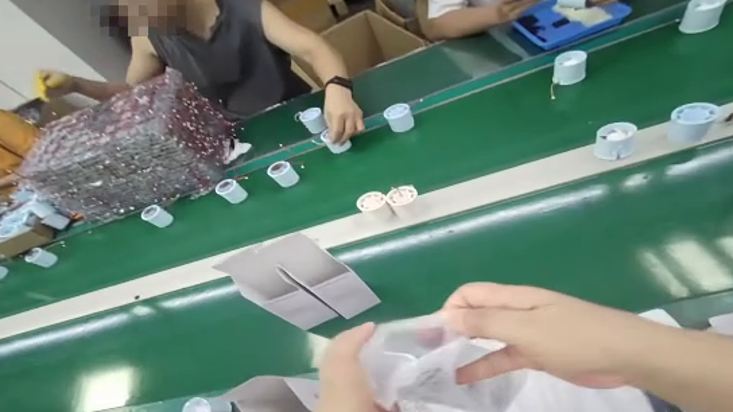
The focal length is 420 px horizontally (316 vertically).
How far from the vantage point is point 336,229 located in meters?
0.832

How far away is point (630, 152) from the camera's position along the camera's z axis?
75.8 centimetres

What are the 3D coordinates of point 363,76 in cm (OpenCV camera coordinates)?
(-1.4, -41.3, 117.3)

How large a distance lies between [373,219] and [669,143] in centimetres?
49.2

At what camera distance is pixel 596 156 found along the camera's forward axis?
789 millimetres

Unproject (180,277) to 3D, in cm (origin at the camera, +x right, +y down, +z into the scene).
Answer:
(-42.0, 21.1, 90.4)

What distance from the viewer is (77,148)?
3.346 feet

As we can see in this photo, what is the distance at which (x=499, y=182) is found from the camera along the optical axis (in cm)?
79.7

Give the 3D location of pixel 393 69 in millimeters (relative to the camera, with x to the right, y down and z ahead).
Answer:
(61, -445, 1216)

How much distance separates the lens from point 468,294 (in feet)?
0.905

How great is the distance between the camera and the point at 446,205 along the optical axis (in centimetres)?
81.3

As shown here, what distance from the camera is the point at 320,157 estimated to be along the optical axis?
103.4cm

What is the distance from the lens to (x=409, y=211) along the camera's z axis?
0.814 metres

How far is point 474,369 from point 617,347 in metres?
0.101
